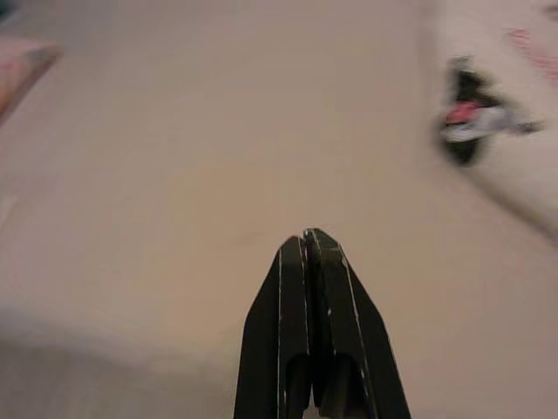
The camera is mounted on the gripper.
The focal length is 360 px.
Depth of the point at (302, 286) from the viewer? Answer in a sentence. The camera depth at the point at (302, 286) is 7.9 cm.
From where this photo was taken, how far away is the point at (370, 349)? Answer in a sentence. Relative to the camera, the point at (370, 349) sits at a depth of 6.7 cm.
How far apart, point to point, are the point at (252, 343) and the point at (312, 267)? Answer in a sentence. A straight line from the point at (252, 343) to the point at (312, 267) would be 2.3 cm long.
